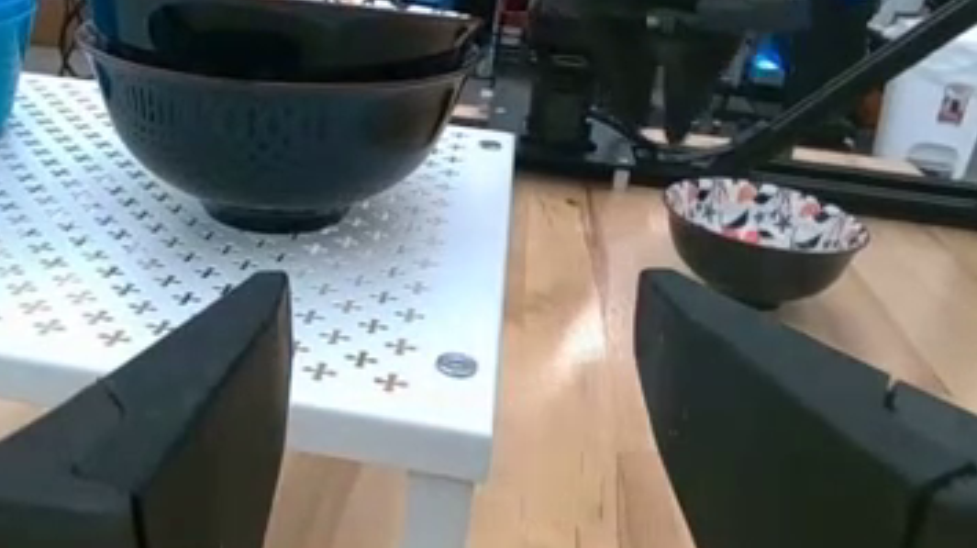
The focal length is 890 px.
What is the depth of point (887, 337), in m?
0.534
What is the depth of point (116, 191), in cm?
29.0
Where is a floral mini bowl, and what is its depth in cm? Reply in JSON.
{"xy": [788, 265], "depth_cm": 50.8}
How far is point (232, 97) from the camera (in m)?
0.223
